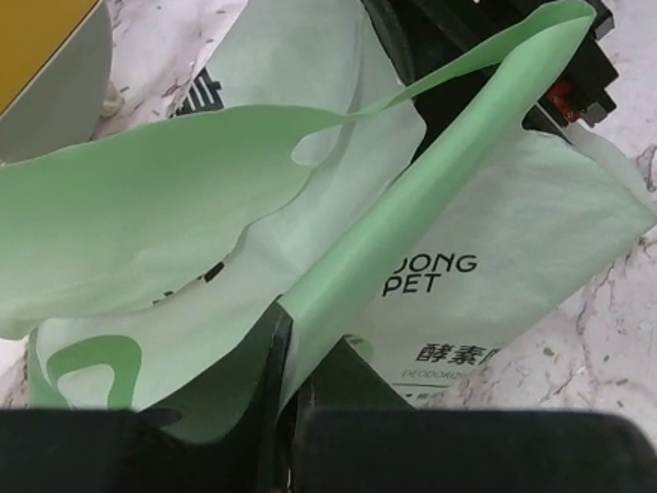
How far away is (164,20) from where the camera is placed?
1.396 ft

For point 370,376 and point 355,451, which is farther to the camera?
point 370,376

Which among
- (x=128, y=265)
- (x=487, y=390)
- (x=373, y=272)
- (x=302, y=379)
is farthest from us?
(x=487, y=390)

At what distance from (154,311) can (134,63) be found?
27.9cm

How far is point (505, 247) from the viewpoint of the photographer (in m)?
0.166

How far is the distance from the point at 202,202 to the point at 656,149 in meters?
0.325

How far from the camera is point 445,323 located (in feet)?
0.602

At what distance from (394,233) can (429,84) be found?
0.060m

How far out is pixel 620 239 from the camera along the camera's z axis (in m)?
0.167

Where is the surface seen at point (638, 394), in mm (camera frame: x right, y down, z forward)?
(178, 85, 338)

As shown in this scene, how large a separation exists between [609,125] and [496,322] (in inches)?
10.23

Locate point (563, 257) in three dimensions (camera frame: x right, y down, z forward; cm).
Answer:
(6.7, 0.3, 16.9)

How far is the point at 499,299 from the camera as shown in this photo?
0.179 meters

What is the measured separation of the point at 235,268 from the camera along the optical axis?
0.183 metres

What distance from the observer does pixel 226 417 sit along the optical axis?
0.075 meters

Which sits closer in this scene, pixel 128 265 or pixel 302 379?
pixel 302 379

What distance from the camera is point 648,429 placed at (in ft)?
1.090

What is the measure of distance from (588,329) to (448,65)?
0.250m

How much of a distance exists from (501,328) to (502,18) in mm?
94

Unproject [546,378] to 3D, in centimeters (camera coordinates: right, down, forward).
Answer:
(12.7, 7.6, 34.3)

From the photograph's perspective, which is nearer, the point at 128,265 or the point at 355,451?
the point at 355,451

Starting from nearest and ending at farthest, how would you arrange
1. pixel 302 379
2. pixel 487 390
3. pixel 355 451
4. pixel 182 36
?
pixel 355 451, pixel 302 379, pixel 487 390, pixel 182 36

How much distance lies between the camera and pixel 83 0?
30.8cm
